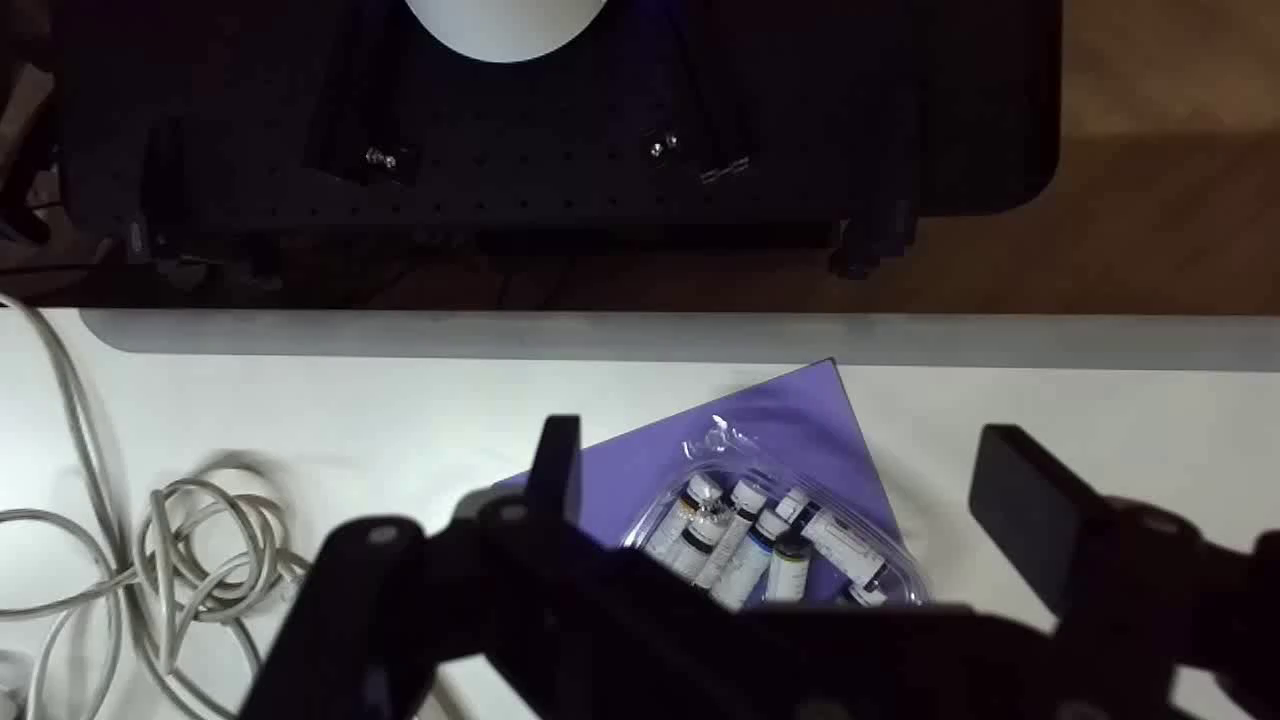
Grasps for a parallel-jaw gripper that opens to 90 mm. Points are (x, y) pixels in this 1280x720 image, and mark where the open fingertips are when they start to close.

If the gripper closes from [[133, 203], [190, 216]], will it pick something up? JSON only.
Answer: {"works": true}

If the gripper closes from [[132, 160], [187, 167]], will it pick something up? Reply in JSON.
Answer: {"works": true}

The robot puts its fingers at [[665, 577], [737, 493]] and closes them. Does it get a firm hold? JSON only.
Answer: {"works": true}

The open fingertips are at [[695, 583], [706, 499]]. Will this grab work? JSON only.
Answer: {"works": true}

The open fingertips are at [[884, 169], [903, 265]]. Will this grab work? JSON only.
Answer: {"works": false, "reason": "finger_hits_object"}

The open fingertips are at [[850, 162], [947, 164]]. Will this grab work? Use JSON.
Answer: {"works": true}

